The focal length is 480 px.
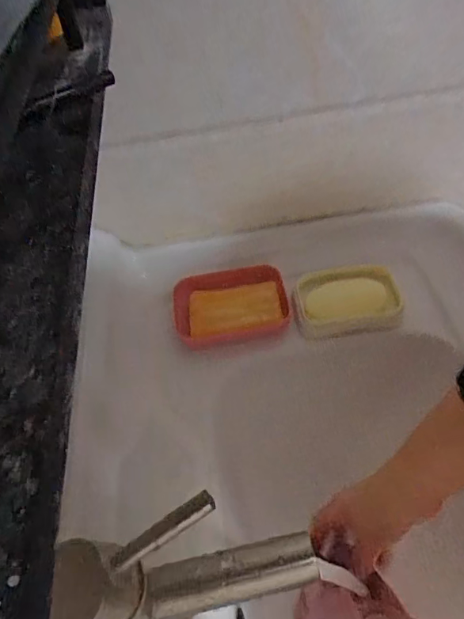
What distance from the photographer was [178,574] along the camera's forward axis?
0.284 meters

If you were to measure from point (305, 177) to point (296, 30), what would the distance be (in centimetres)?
16.3

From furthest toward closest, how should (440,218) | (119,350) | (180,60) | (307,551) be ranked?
(440,218) > (119,350) > (180,60) > (307,551)

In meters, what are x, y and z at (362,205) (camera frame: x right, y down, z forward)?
(0.161, -0.128, 0.589)

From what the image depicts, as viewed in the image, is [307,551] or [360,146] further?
[360,146]

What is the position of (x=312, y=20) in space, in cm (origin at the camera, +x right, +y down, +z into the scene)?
(7.2, -25.8, 42.6)

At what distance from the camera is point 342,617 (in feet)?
1.191

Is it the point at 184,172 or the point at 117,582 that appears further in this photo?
the point at 184,172

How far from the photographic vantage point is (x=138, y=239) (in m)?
0.584

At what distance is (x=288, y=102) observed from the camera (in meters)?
0.485

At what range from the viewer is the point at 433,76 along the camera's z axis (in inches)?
19.39

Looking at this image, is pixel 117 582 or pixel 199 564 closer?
pixel 117 582

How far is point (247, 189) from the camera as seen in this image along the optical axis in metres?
0.563

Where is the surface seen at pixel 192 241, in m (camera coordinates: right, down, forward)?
(-0.049, -0.085, 0.600)

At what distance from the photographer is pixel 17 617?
4.36 inches

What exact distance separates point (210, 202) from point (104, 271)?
149mm

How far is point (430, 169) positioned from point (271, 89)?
0.224 meters

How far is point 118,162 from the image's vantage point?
51.9 cm

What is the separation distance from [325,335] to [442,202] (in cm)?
23.6

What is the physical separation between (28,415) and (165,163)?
426 millimetres

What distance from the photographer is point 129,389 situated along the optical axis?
504 mm

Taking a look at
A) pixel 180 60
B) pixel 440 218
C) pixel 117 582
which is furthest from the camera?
pixel 440 218

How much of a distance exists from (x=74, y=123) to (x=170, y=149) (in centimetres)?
25.5
